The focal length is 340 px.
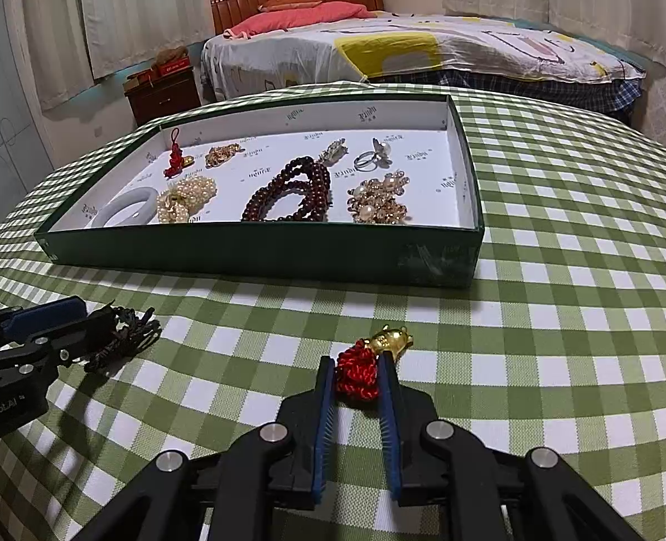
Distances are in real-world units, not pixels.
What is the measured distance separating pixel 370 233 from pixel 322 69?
54.5 cm

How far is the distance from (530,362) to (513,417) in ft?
0.085

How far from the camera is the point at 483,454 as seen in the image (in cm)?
6.0

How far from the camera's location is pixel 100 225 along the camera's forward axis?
0.247 meters

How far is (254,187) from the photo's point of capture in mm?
248

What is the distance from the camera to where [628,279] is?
0.136 m

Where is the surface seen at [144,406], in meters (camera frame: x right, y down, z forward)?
(-0.084, 0.059, 0.126)

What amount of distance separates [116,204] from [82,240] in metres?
0.087

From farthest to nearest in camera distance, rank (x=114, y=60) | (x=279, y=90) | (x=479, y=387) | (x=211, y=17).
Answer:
(x=211, y=17) → (x=114, y=60) → (x=279, y=90) → (x=479, y=387)

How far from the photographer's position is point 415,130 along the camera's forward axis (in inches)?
11.40

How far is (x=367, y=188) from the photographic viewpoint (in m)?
0.198

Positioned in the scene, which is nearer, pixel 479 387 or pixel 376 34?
pixel 479 387

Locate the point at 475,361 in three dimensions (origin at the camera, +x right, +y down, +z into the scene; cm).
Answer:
(5.6, 3.6, 12.3)

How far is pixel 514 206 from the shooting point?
0.193m

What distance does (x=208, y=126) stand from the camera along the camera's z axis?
339 millimetres

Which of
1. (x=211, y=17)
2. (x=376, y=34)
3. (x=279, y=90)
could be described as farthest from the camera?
(x=211, y=17)

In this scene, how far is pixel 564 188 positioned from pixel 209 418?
264 mm

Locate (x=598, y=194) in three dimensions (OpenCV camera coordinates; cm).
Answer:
(20.0, -6.1, 19.7)

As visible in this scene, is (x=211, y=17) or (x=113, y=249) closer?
(x=113, y=249)

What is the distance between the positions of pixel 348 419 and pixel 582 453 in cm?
8.9

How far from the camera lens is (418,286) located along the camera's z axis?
0.156 meters

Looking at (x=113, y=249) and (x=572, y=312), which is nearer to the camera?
(x=572, y=312)

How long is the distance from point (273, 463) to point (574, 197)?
0.245 m
